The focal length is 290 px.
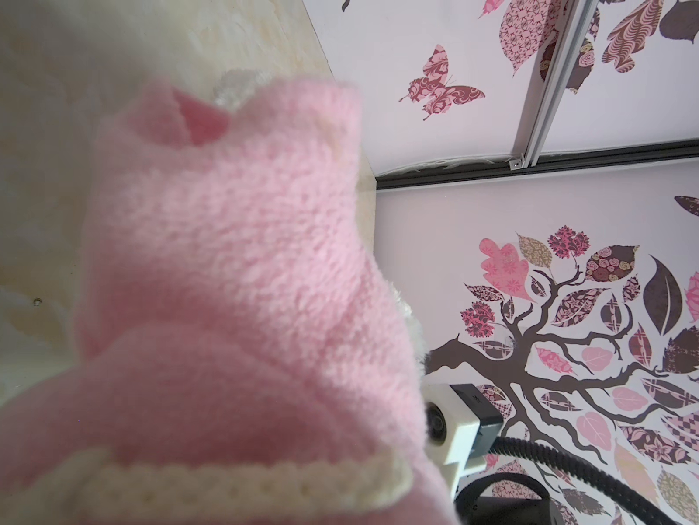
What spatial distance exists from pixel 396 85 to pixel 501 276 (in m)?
0.51

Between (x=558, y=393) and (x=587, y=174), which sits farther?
(x=587, y=174)

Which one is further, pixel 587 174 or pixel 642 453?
pixel 587 174

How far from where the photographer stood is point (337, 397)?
0.07m

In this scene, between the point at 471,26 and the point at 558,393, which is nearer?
the point at 471,26

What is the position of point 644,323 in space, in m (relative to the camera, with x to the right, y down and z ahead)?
(0.642, 0.123, 0.660)

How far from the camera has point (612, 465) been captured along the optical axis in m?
0.62

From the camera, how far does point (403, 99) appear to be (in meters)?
0.68

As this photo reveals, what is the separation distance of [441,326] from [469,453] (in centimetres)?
63.7

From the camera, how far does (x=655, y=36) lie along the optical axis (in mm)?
509

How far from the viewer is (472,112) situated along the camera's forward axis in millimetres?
707

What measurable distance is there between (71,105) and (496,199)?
2.926ft

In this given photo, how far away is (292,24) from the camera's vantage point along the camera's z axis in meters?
0.41

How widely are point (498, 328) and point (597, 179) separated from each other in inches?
17.69

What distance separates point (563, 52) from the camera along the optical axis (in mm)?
516

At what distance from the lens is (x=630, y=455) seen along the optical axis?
612mm

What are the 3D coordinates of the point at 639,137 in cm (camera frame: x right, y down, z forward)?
(70.7, -28.5, 71.9)

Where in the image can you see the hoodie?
[237,272]
